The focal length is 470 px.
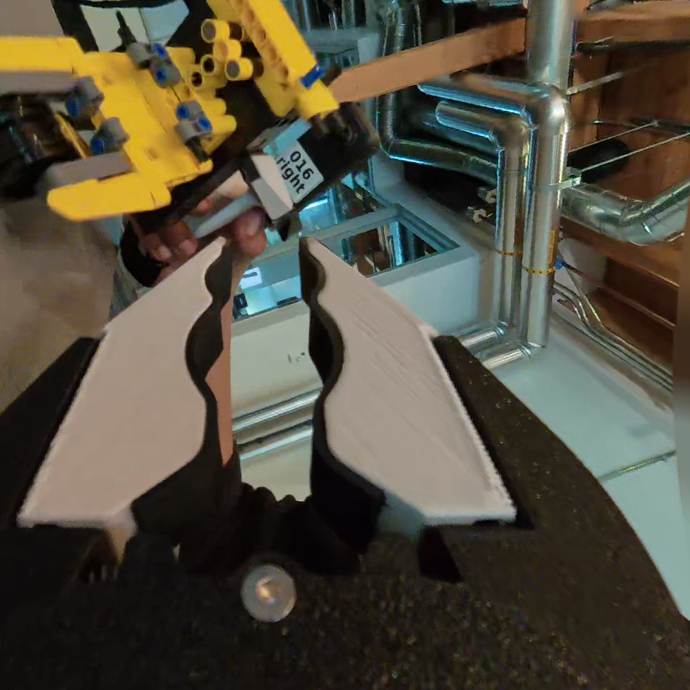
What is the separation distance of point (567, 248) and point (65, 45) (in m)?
3.692

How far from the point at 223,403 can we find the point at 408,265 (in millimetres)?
3134

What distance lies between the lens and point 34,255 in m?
0.164

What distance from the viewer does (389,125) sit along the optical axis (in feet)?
12.810

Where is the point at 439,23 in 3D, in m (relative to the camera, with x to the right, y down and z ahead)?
(0.742, -2.600, 3.677)

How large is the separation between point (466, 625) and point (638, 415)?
3.296m

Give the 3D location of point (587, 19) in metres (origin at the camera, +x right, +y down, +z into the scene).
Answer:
(1.305, -1.803, 2.642)

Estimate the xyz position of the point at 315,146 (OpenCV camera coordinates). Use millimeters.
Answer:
(-24, -151, 342)

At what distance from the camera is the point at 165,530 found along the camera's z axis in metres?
0.069

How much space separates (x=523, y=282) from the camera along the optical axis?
117.97 inches

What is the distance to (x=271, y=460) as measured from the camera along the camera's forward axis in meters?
2.922

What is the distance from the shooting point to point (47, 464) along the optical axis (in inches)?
2.59

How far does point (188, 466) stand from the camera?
6.9 cm

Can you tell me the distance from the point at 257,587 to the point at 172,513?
0.019 meters

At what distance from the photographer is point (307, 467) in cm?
287.8

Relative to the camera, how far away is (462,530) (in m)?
0.069
